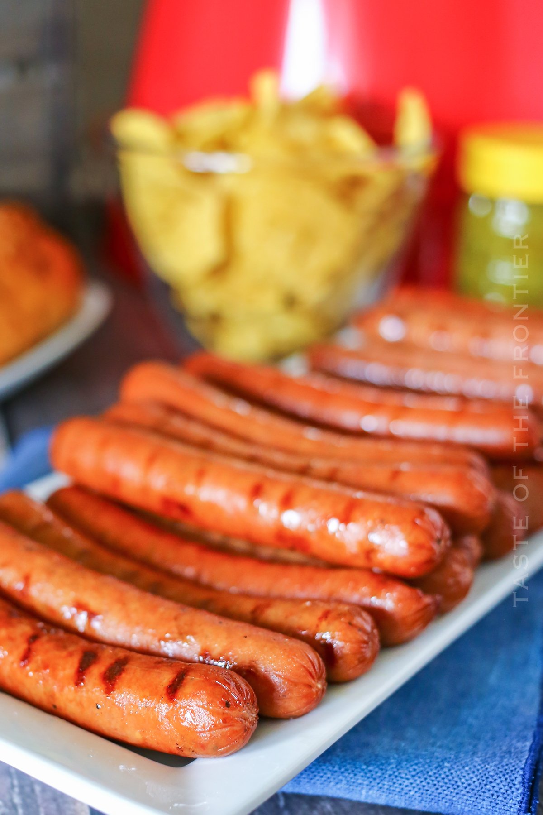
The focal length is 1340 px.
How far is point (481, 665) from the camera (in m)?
0.437
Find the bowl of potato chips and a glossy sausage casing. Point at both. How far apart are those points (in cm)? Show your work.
Bowl of potato chips: at (270, 210), depth: about 59.5 cm
Glossy sausage casing: at (249, 500), depth: about 43.4 cm
Gap in the image plane: about 11.8 cm
Depth gap = 59.5 - 43.4 = 16.1 cm
Distance = sqrt(gap in the image plane^2 + depth gap^2) = sqrt(11.8^2 + 16.1^2) = 20.0 cm
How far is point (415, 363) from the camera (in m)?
0.537
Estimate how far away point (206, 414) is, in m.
0.492
